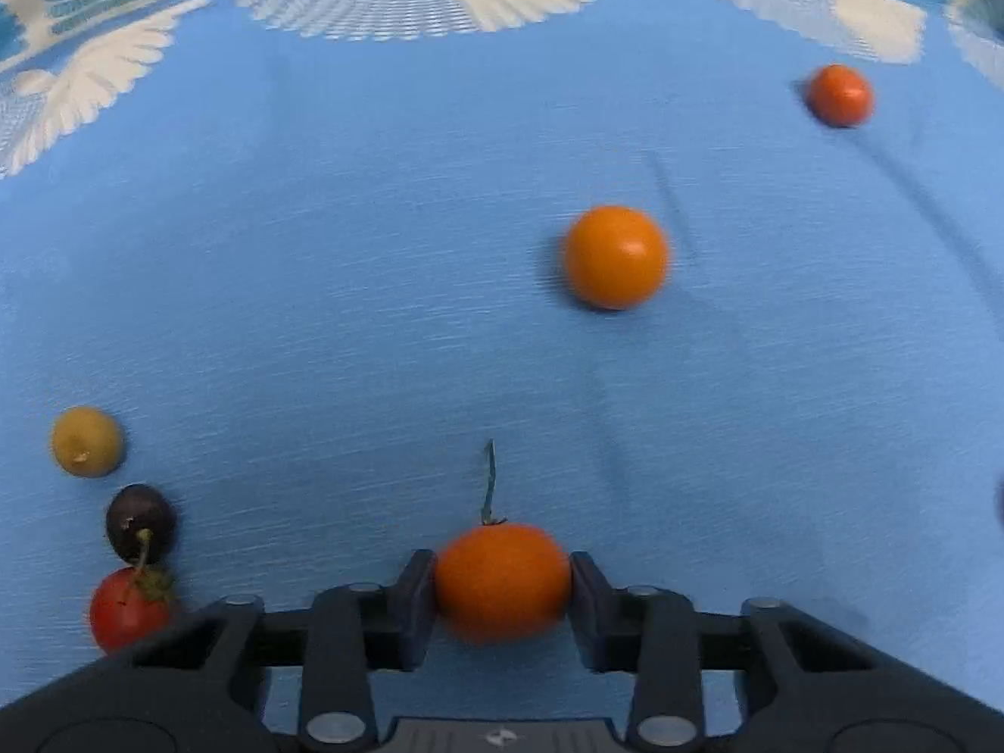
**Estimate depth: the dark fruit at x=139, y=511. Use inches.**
5.9 in

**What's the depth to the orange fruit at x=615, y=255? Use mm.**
176 mm

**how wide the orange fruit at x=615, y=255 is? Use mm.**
35 mm

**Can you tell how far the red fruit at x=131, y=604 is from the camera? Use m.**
0.137 m

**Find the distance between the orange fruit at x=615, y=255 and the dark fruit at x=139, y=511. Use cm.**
17.5 cm

